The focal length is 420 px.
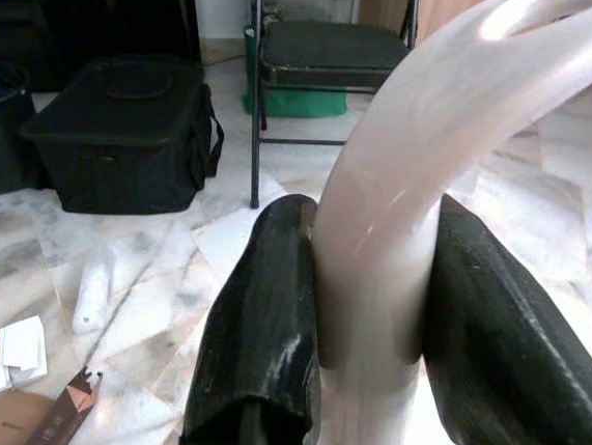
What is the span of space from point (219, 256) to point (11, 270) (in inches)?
17.74

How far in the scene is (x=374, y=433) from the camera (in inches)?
3.48

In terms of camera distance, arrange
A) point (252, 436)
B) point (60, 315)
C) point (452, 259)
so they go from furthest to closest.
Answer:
point (60, 315) → point (252, 436) → point (452, 259)

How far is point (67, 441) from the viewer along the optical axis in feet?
2.276

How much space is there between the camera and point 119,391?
2.513 ft

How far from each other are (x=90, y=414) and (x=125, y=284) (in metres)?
0.274

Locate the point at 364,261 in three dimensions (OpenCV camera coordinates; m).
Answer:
(0.010, 0.006, 0.063)

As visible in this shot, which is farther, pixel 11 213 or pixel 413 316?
pixel 11 213

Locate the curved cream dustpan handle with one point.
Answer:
(389, 210)

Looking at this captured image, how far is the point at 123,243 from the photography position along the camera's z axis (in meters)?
1.008

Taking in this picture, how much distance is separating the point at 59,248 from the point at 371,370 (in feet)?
3.524

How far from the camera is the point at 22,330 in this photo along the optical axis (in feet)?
2.716

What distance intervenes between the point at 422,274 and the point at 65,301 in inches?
38.61

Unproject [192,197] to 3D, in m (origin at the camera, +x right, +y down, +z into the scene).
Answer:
(-0.275, -0.067, 1.121)

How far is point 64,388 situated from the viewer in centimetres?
72.1

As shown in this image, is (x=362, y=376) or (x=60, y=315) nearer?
(x=362, y=376)

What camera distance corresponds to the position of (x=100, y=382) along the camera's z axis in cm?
77.6

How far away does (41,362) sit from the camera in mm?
785
